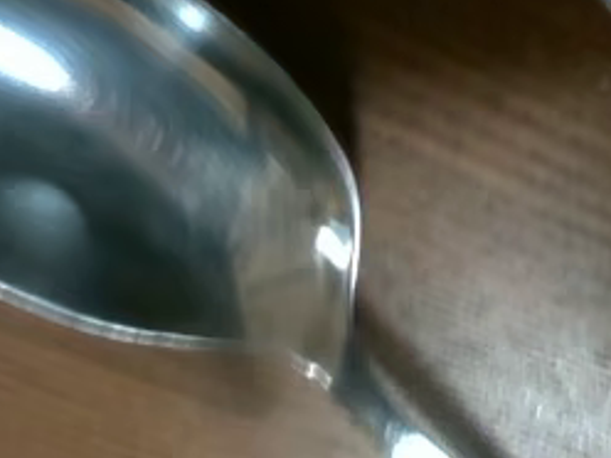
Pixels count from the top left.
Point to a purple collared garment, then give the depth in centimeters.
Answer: not in view
Compare the depth of the spot at (277, 427) and the big spoon seen at (23, 116). Which is farther?
Answer: the spot at (277, 427)
Give the depth of the spot at (166, 291) relative to the camera.
Answer: 9.7 centimetres
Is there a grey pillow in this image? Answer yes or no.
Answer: no
What's the camera depth reading for the spot at (565, 313)?
Answer: 9.6 centimetres
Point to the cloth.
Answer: not visible
